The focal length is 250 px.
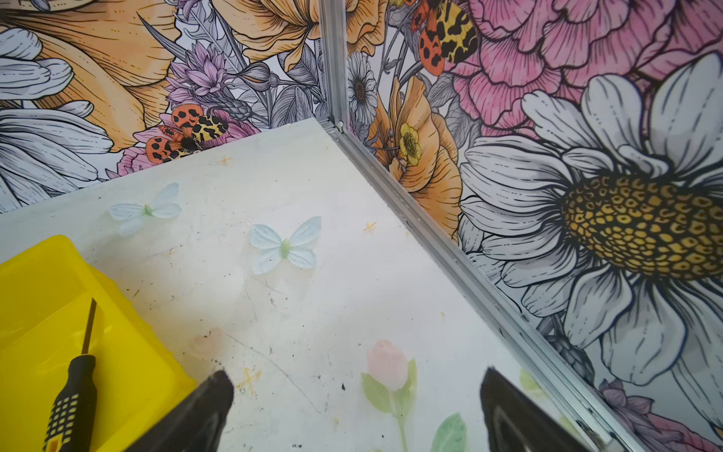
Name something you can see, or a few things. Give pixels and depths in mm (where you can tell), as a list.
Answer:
- bin (129,352)
- screwdriver (74,394): 234 mm
- aluminium rail (450,251)

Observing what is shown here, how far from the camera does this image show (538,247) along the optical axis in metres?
0.289

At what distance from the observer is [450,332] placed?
28.6 centimetres

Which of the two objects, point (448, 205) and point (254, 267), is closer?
point (254, 267)

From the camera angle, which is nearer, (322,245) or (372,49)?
(322,245)

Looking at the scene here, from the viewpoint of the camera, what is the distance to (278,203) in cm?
40.9

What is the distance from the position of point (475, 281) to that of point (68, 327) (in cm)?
51.2

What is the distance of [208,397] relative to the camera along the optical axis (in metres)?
0.079

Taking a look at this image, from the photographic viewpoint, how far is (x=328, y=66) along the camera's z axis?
20.56 inches

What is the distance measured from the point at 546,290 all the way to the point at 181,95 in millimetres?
628

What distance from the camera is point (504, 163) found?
28.9cm

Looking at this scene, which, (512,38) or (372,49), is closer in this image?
(512,38)

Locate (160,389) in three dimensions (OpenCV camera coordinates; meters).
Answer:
(-0.154, 0.112, 0.199)

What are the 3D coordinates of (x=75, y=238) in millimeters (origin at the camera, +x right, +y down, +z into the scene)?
(-415, 0, 375)

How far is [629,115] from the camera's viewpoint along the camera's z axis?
0.186 m

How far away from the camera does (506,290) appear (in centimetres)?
35.6

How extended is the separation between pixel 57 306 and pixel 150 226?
13.2cm

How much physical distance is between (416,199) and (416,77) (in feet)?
0.624
